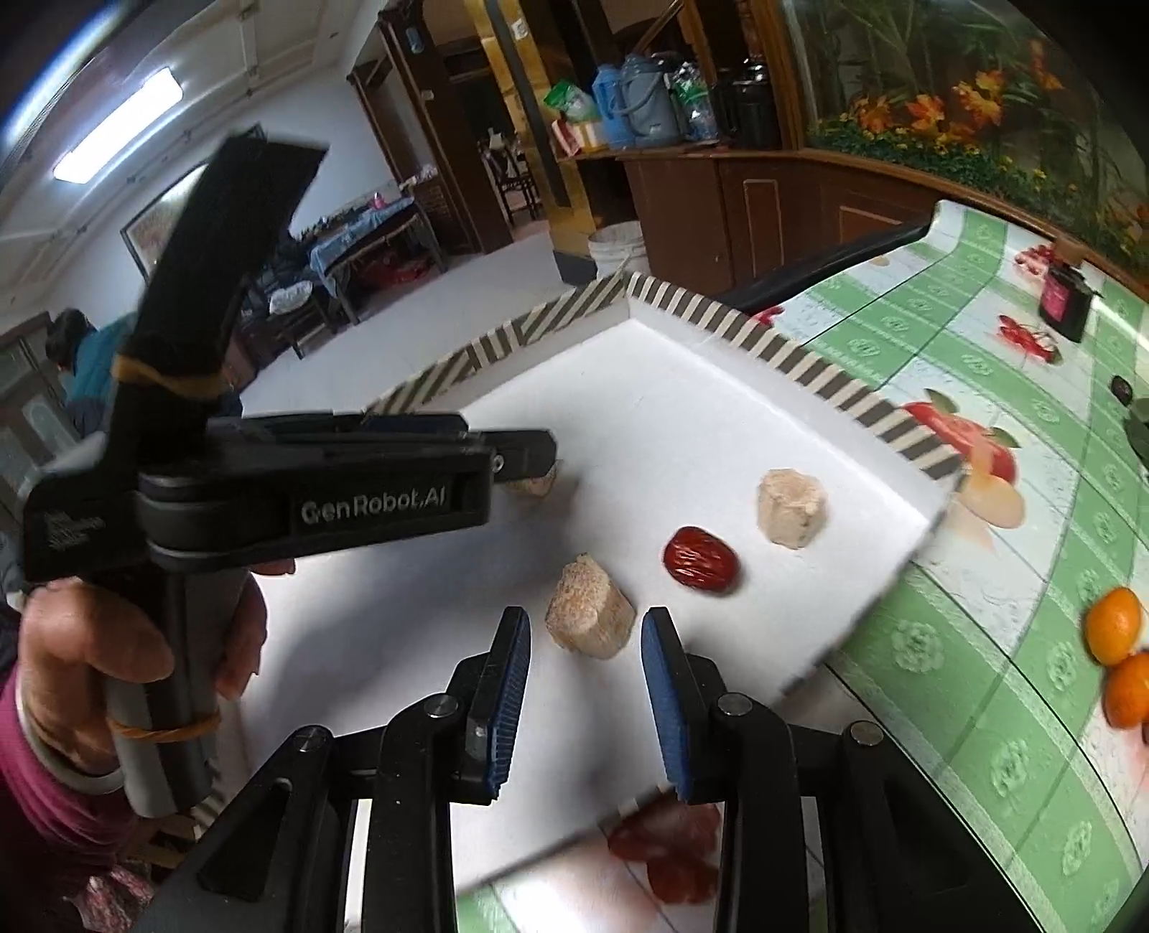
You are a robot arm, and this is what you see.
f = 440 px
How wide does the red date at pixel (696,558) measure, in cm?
roughly 2.7cm
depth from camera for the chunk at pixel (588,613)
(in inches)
Maybe 5.6in.
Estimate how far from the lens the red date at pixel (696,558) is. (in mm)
It's about 148mm away.
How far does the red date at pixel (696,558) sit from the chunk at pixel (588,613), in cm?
My estimate is 4.1cm.
